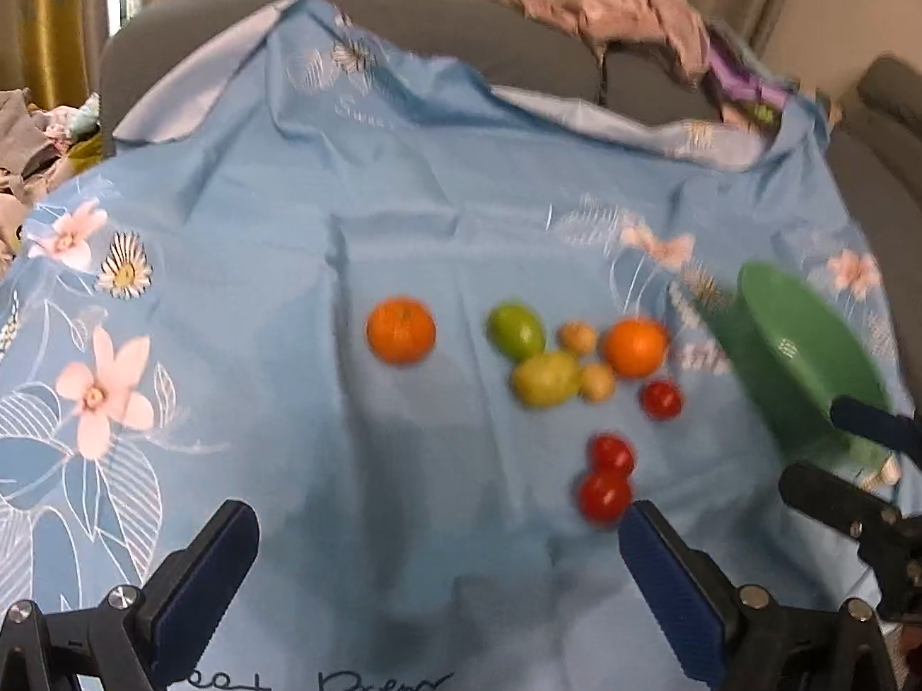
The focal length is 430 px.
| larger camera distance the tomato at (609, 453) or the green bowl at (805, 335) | the green bowl |
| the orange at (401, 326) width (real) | 1.6 inches |
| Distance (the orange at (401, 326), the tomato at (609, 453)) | 5.5 inches |
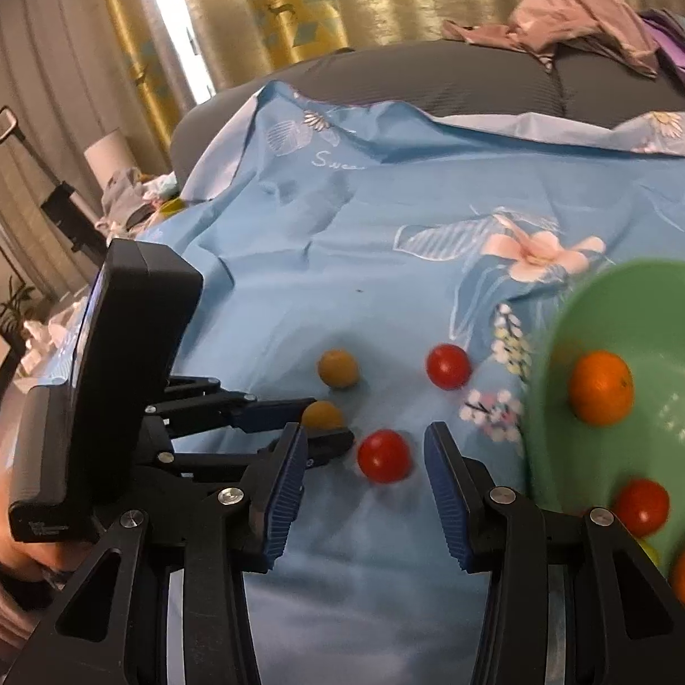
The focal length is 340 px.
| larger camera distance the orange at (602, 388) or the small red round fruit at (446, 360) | the small red round fruit |
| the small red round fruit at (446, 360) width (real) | 1.1 inches |
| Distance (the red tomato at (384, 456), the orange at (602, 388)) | 4.8 inches |
